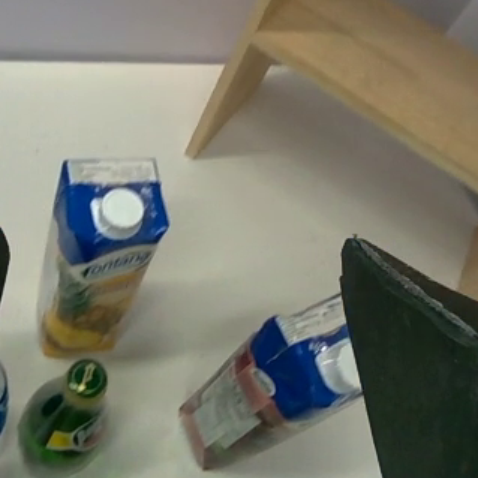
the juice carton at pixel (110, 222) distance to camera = 38.2 centimeters
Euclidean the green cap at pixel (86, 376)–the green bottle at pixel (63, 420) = 5.5 centimeters
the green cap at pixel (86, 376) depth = 36.9 centimeters
